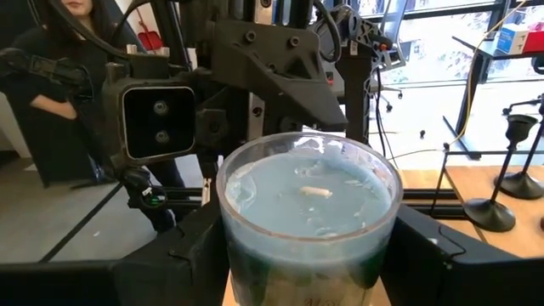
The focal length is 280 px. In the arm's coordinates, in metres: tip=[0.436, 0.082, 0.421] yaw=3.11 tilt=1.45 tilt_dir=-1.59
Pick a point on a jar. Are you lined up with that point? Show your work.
Jar: pixel (310, 204)
Going straight down, the gripper lands at: (303, 200)
Offset right in the image ≈ 0.002 m
Offset up in the image ≈ -0.026 m
Image right, in the arm's axes = (cos(yaw), sin(yaw)) = (cos(3.11), sin(3.11)) = (-1.000, 0.032)
Image up, in the arm's axes = (-sin(yaw), cos(yaw)) = (-0.032, -1.000)
Move = offset right · image right + offset up · image up = 0.002 · (-1.000, 0.032) + (-0.026) · (-0.032, -1.000) = (-0.001, 0.026) m
Target = tip + move = (0.436, 0.082) + (-0.001, 0.026) = (0.435, 0.108) m
Length of the move = √((-0.001)² + 0.026²) = 0.026 m
Lined up (within 0.02 m)? 0.026 ≥ 0.02, so no
